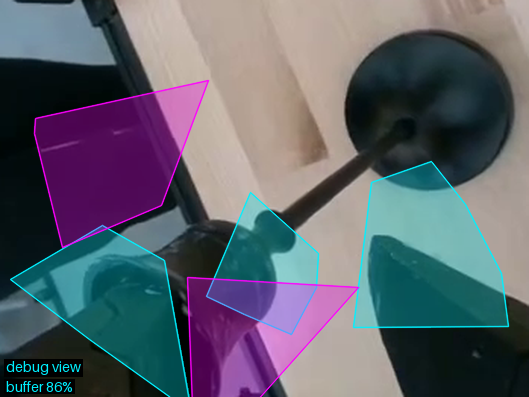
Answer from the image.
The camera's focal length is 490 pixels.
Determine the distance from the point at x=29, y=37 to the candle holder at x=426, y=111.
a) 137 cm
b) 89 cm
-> a
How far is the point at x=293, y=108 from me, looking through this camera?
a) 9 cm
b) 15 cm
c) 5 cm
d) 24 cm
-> d
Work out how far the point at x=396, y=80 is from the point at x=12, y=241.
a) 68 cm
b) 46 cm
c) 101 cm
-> b
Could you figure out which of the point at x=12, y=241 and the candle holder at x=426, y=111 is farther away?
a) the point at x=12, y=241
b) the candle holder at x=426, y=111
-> a
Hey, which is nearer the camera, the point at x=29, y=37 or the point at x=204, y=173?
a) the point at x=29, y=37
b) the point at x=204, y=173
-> b
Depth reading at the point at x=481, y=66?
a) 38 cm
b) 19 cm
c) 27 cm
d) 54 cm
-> b
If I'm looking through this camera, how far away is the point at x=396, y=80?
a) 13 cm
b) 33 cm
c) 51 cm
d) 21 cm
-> d
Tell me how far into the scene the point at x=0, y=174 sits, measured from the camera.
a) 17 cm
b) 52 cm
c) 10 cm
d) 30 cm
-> b
